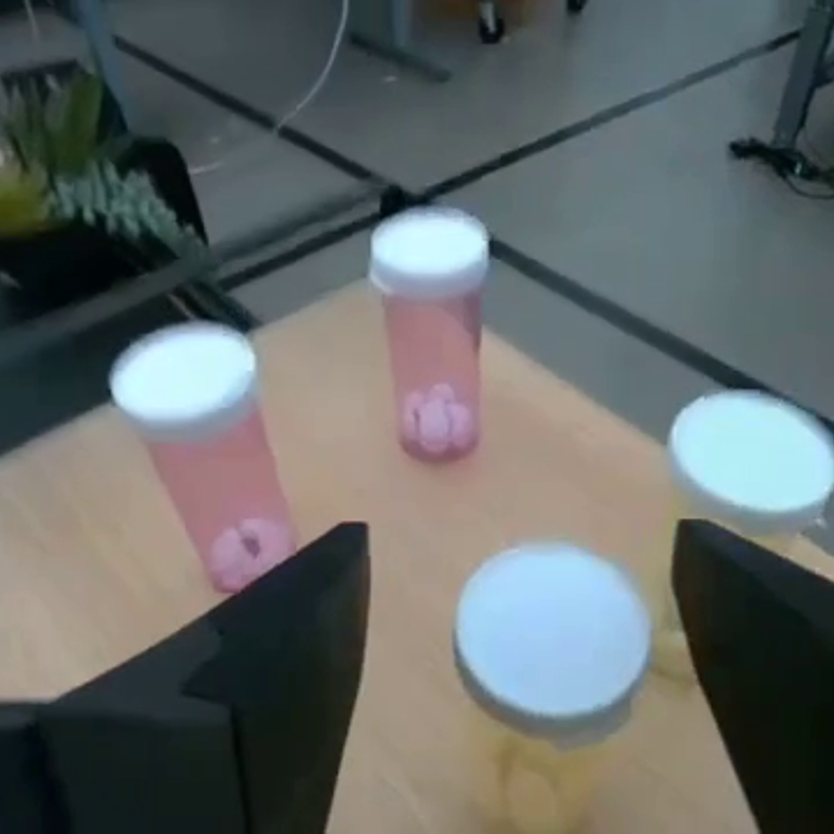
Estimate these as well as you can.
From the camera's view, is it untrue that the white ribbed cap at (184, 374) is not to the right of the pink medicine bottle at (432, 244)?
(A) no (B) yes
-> A
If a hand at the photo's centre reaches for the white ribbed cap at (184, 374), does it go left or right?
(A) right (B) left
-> B
